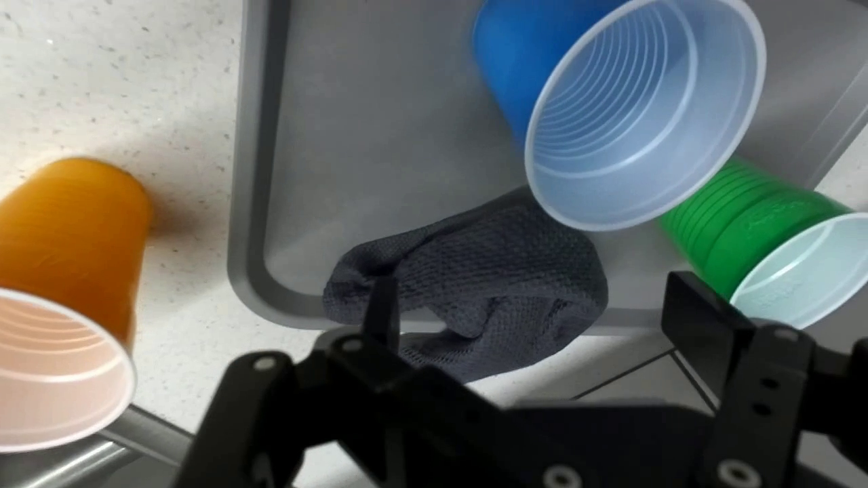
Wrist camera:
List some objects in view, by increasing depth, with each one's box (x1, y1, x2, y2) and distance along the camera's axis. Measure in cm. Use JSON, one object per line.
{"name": "orange plastic cup", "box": [0, 159, 153, 452], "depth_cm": 20.4}
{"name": "blue plastic cup", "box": [473, 0, 766, 230], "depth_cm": 23.4}
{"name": "green plastic cup", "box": [660, 157, 852, 300], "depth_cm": 26.7}
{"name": "gray tray", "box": [229, 0, 868, 329], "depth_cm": 27.9}
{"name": "dark gray cloth", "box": [323, 188, 608, 382], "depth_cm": 28.9}

